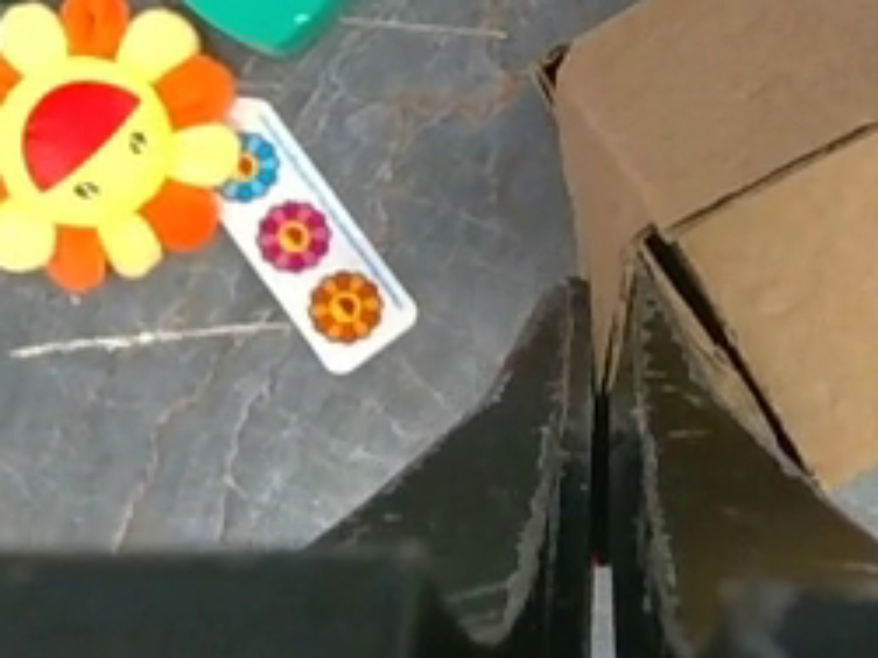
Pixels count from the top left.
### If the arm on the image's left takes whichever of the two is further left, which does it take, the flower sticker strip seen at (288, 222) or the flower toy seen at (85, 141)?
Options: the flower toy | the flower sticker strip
the flower toy

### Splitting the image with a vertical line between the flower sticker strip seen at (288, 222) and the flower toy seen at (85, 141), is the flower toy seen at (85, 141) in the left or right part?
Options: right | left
left

